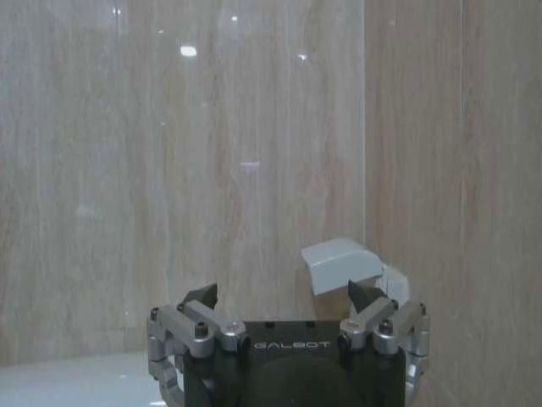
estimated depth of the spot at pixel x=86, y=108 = 485 mm
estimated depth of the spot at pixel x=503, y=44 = 239 mm
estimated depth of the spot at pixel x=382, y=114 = 456 mm
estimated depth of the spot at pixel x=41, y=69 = 471 mm
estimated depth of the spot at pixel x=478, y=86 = 264 mm
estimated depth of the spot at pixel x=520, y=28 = 225 mm
